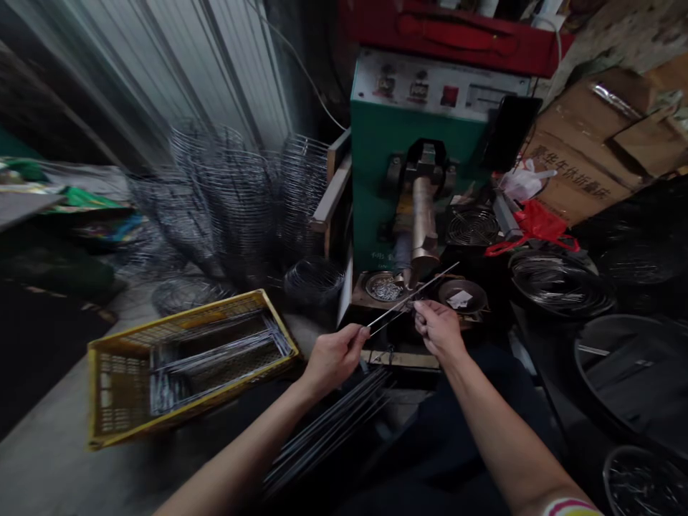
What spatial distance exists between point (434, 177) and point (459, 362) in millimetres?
473

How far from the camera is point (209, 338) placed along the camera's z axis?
1.123m

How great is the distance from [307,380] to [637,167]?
4.362 ft

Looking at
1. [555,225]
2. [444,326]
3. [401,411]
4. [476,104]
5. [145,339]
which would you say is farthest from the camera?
[145,339]

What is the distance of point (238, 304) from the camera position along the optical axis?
1016mm

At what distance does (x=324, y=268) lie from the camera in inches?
39.59

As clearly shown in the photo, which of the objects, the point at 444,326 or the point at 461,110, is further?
the point at 461,110

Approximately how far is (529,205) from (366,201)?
67.8cm

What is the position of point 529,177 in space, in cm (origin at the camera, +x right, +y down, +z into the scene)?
(50.5, -29.7, 51.1)

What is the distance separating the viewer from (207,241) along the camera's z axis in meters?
1.078

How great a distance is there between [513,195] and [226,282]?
127.3 cm

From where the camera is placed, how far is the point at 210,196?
32.66 inches

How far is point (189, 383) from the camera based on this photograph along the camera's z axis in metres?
0.990

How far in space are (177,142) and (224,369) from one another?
1.070 metres

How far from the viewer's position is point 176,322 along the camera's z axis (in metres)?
1.001

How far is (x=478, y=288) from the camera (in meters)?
0.795

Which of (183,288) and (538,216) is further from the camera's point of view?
(183,288)

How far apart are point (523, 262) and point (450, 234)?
395 mm

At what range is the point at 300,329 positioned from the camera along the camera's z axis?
1100mm

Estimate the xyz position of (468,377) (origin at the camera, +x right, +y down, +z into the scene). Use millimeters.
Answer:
(176, 226, 288)

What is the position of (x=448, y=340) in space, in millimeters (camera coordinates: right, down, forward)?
(157, 167, 314)

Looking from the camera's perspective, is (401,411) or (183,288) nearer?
(401,411)

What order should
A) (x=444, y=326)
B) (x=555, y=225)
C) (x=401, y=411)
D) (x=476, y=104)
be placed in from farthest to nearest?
(x=401, y=411) > (x=555, y=225) > (x=476, y=104) > (x=444, y=326)
